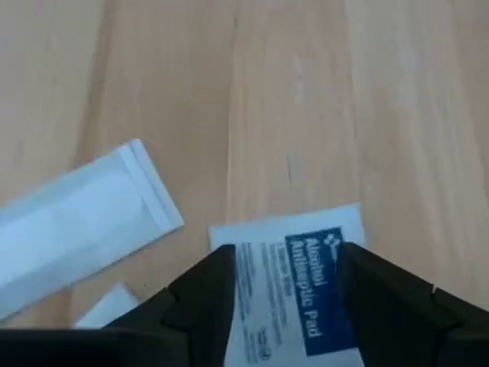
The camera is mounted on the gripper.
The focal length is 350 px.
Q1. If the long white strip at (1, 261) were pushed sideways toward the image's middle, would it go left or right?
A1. Right.

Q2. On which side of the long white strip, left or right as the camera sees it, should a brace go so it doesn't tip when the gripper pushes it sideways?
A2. Left.

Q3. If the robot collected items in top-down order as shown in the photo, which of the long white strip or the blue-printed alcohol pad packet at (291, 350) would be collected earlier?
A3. The long white strip.

